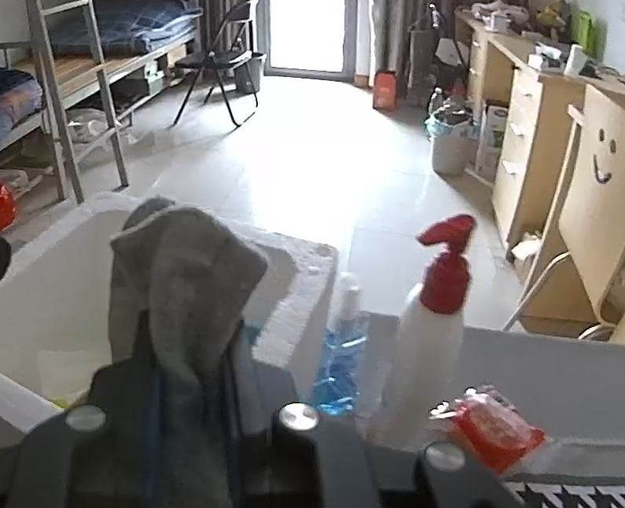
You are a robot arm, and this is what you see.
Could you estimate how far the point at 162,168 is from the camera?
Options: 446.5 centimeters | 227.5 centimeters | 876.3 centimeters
227.5 centimeters
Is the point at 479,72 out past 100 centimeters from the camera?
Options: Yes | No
Yes
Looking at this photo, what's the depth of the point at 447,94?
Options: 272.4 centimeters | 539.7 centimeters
272.4 centimeters
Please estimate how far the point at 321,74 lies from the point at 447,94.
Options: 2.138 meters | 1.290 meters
1.290 meters
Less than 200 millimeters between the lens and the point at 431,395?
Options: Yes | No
No
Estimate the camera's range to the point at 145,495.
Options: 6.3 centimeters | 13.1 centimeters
6.3 centimeters
